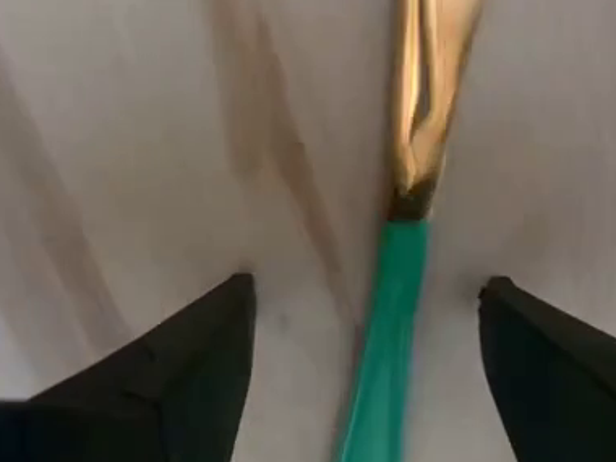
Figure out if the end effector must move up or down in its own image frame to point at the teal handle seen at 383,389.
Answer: down
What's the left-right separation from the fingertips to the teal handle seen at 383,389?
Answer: 0.4 cm right
